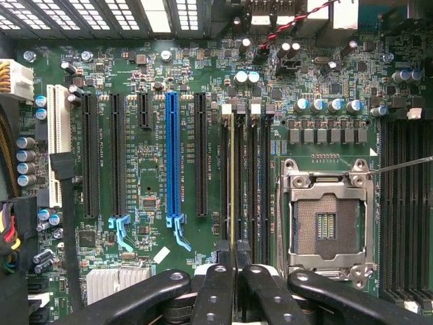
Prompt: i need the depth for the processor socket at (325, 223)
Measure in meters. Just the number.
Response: 0.204

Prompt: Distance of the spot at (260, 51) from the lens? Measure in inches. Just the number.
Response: 7.4

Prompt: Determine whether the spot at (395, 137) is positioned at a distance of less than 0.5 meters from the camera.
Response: yes

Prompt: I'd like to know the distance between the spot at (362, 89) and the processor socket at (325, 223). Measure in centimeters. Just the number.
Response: 10.8

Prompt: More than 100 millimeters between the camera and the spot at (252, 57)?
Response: yes

